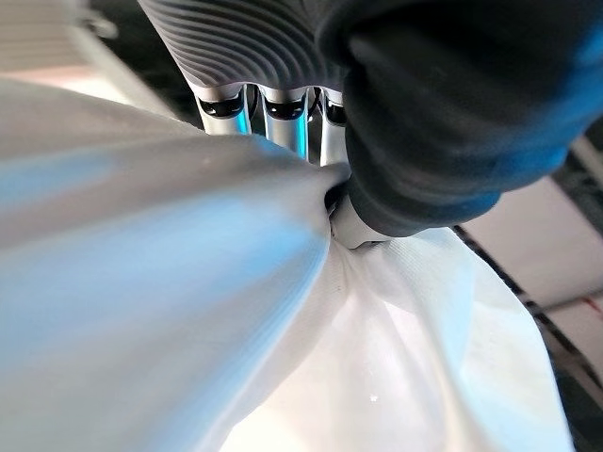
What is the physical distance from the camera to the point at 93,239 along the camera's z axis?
0.271 ft

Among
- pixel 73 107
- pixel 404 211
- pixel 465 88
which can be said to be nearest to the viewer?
pixel 465 88

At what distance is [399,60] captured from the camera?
4.1 cm

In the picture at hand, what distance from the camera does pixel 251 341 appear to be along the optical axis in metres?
0.09

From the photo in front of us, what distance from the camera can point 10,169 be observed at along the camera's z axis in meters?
0.08

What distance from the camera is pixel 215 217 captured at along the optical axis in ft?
0.29

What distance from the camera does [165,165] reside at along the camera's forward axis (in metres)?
0.09

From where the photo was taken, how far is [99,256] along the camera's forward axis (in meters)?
0.08

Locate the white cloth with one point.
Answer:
[378,358]

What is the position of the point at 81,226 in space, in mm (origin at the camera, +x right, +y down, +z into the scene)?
(-63, -5, 82)

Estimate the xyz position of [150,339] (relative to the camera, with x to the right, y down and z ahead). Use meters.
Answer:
(-0.043, 0.026, 0.080)

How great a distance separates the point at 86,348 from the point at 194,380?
0.093 ft

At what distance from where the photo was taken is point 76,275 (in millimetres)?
79

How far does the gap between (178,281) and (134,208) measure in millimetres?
25

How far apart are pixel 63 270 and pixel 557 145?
0.11 meters

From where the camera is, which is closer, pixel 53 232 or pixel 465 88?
pixel 465 88

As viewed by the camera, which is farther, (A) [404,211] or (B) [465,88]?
(A) [404,211]
